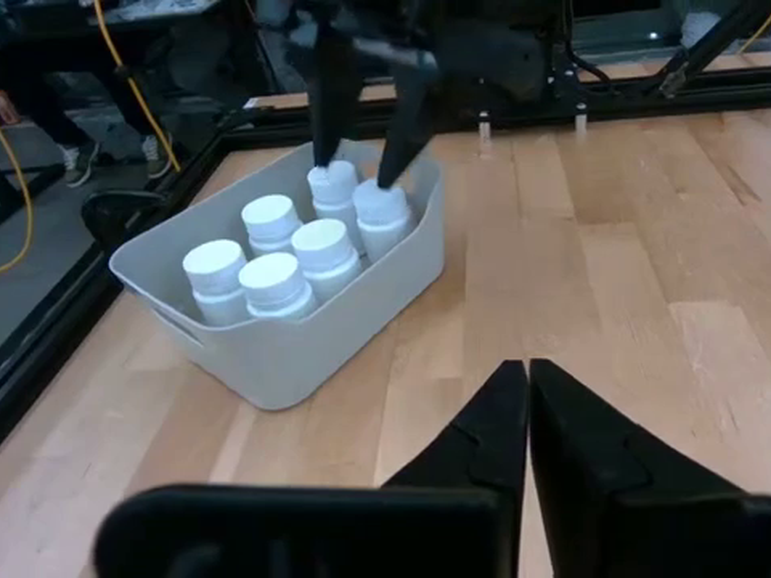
Say someone nudges the white cap at pixel (212, 264) straight toward the middle of the picture. Would it slide right or left? Answer: right
Which side of the image centre is crowded by the white cap at pixel (212, 264), right or left? Answer: left
